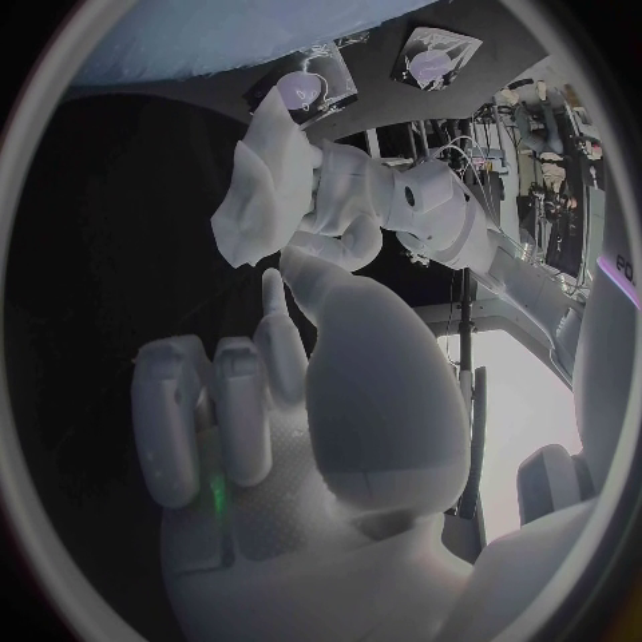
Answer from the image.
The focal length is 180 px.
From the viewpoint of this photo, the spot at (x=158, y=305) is 369 millimetres away.
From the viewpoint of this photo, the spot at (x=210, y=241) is 547 millimetres away.
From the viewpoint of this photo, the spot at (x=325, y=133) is 445 millimetres away.
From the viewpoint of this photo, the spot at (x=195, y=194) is 476 millimetres away.
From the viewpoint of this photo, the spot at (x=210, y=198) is 536 millimetres away.
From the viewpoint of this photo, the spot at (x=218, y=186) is 566 millimetres away.
